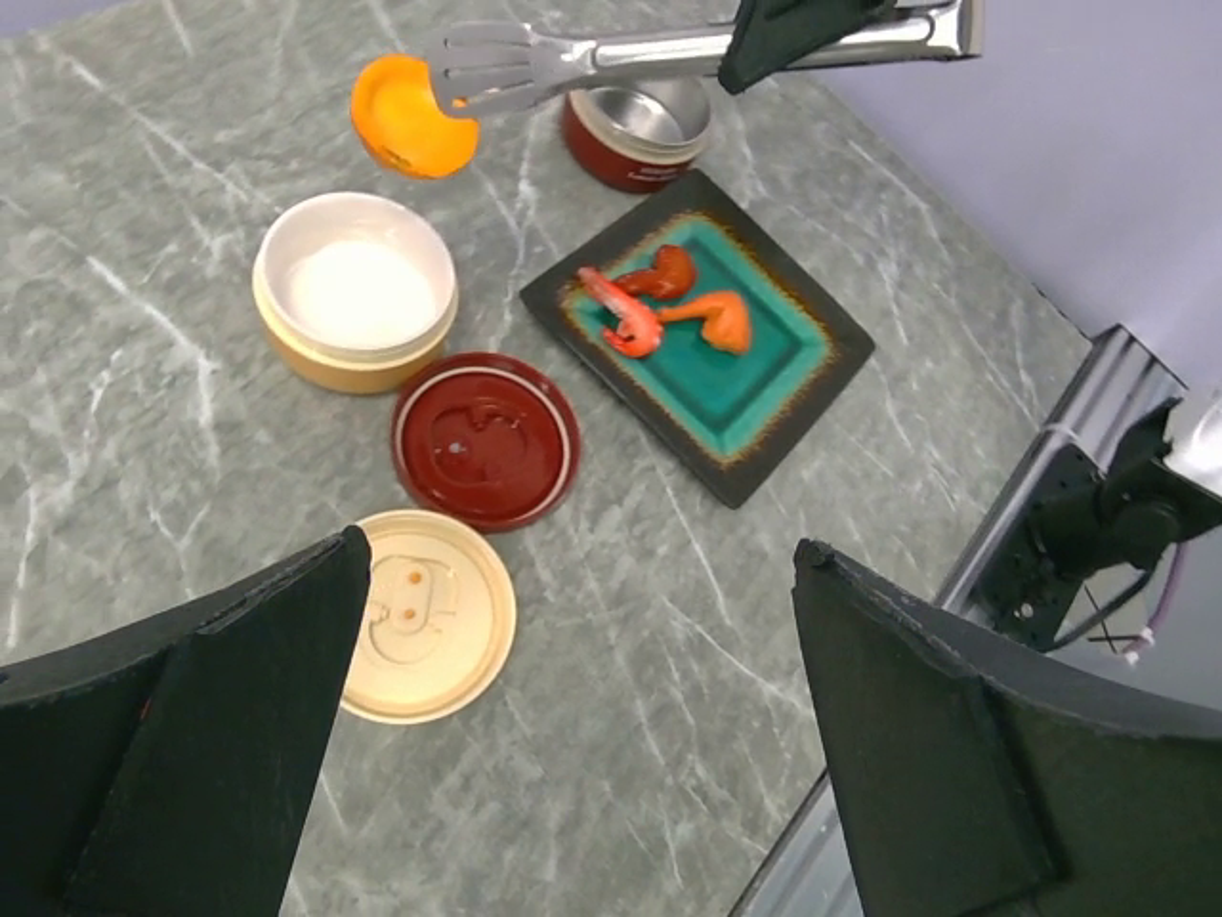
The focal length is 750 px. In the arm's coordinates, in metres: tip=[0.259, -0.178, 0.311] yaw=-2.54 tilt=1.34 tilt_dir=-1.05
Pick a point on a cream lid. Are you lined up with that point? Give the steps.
Cream lid: pixel (417, 612)
Where the gripper would land if lowered straight down: (432, 714)
Error right in the image ~ -0.013 m
Error up in the image ~ 0.055 m
Image right, in the arm's axes = (cos(yaw), sin(yaw)) = (cos(-2.54), sin(-2.54)) = (-0.824, -0.566)
Image up, in the arm's axes = (-sin(yaw), cos(yaw)) = (0.566, -0.824)
Move = error right * image right + error up * image up = -0.013 * (-0.824, -0.566) + 0.055 * (0.566, -0.824) = (0.042, -0.038) m
New position = tip + move = (0.259, -0.178) + (0.042, -0.038) = (0.301, -0.216) m
Distance to move = sqrt(0.042**2 + (-0.038)**2) = 0.057 m
Lined up (within 0.02 m)? 0.057 >= 0.02, so no
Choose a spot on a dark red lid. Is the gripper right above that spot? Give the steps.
Dark red lid: pixel (485, 436)
Where the gripper would land if lowered straight down: (432, 714)
Error right in the image ~ 0.016 m
Error up in the image ~ 0.170 m
Image right, in the arm's axes = (cos(yaw), sin(yaw)) = (cos(-2.54), sin(-2.54)) = (-0.824, -0.566)
Image up, in the arm's axes = (-sin(yaw), cos(yaw)) = (0.566, -0.824)
Move = error right * image right + error up * image up = 0.016 * (-0.824, -0.566) + 0.170 * (0.566, -0.824) = (0.083, -0.149) m
New position = tip + move = (0.259, -0.178) + (0.083, -0.149) = (0.342, -0.327) m
Distance to move = sqrt(0.083**2 + (-0.149)**2) = 0.171 m
Lined up (within 0.02 m)? 0.171 >= 0.02, so no
